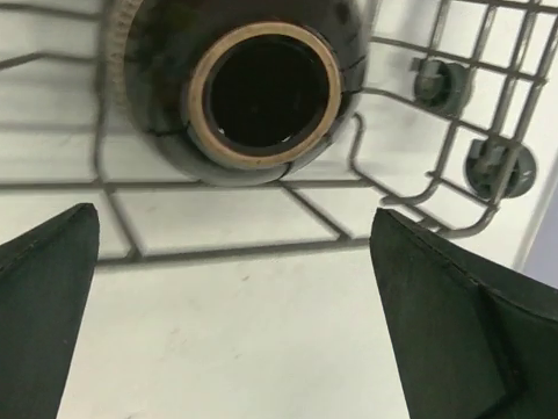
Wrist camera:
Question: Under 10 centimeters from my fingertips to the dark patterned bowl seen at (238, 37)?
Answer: Yes.

